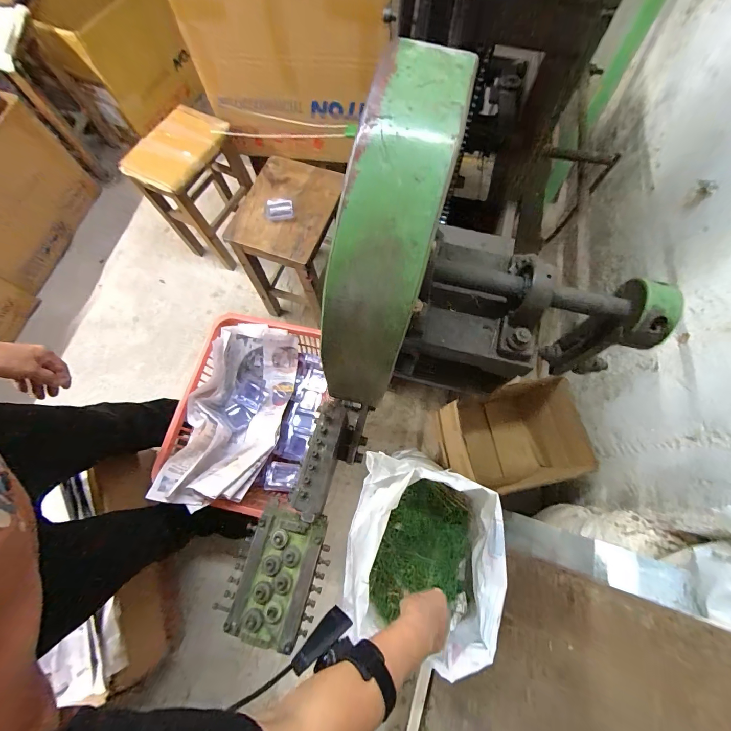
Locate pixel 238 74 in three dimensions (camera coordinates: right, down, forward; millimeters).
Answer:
(-396, -905, 1062)

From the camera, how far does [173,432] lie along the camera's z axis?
2.877 feet

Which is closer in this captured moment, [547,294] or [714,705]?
[547,294]

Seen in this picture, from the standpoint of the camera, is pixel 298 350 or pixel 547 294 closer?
pixel 547 294

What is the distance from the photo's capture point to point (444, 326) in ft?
1.40

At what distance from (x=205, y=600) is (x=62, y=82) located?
2219 mm

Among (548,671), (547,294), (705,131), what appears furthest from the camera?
(705,131)

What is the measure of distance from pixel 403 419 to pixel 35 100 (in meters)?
1.92

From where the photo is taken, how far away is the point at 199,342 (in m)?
1.35

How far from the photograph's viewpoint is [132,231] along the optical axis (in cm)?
157.5

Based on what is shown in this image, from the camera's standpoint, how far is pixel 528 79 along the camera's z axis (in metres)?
0.79

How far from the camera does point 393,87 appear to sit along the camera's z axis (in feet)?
0.76

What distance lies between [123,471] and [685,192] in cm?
162.0

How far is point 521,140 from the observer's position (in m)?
0.91

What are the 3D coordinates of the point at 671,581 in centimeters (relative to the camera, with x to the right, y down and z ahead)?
(56.6, 40.0, 63.0)

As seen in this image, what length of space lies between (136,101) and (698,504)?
252.9 cm

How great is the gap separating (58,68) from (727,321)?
2479 millimetres

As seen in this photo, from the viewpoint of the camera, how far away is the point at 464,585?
78.0cm

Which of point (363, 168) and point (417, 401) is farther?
point (417, 401)

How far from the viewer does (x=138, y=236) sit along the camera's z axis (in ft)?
5.18

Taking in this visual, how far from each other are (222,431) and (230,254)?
0.86 metres

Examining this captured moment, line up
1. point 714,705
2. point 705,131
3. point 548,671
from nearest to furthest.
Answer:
point 714,705, point 548,671, point 705,131

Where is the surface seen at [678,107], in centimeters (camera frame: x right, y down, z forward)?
(80.1, -66.1, 87.2)
